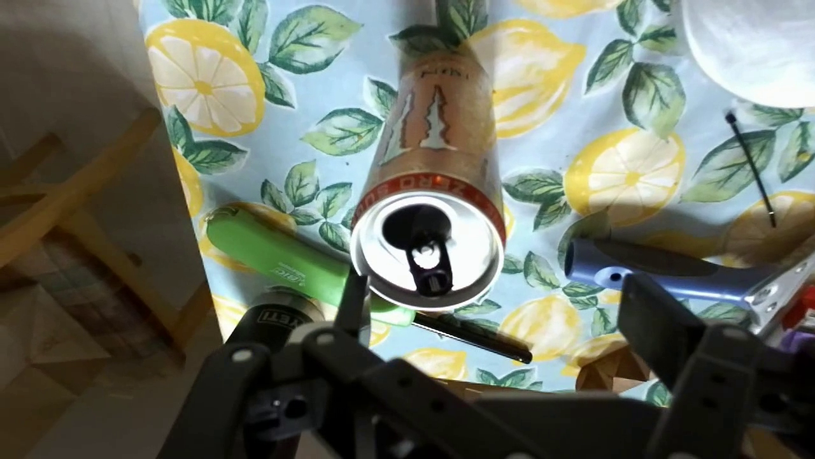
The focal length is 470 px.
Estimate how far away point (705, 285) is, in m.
0.316
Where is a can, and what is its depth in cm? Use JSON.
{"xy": [428, 233], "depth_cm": 16.0}
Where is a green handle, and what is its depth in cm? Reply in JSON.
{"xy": [301, 268], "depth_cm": 35.8}
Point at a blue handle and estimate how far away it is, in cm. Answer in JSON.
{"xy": [601, 260], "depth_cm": 31.9}
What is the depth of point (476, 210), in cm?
14.9
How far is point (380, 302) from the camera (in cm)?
38.5
